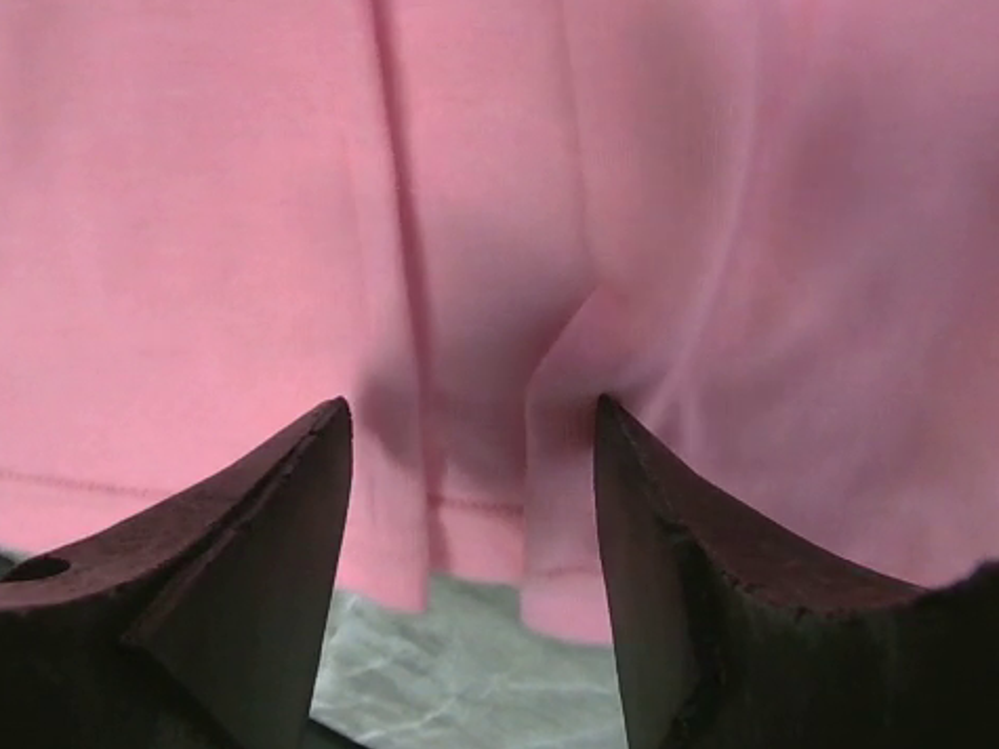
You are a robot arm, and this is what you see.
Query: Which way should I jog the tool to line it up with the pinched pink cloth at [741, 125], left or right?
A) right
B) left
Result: A
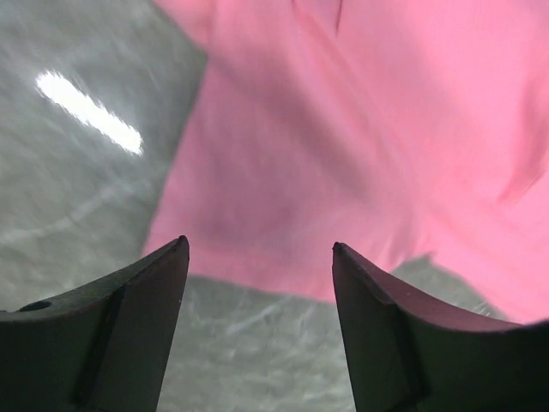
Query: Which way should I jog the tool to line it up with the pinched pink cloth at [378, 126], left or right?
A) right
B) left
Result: A
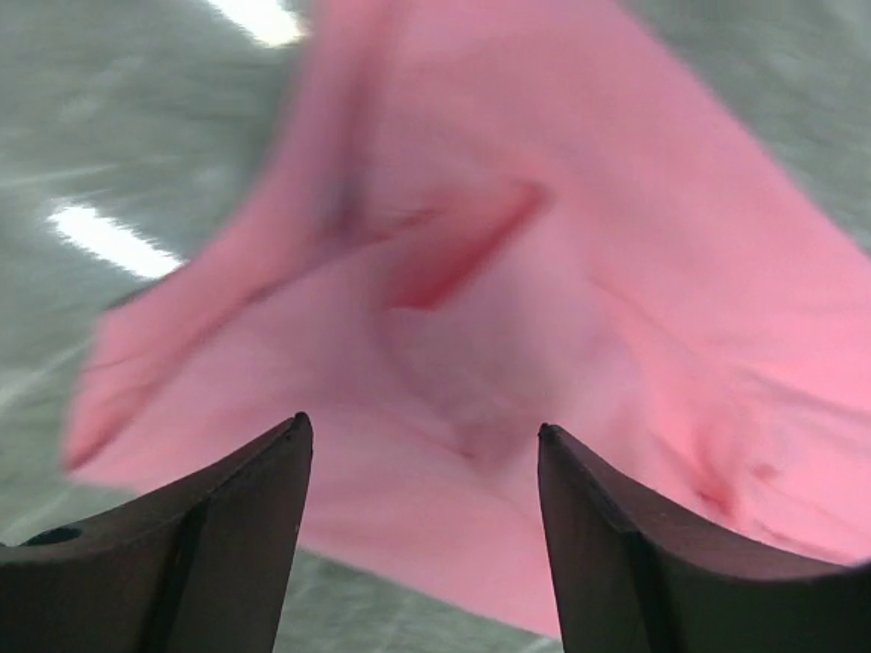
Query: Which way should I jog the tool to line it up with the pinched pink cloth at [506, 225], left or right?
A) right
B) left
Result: A
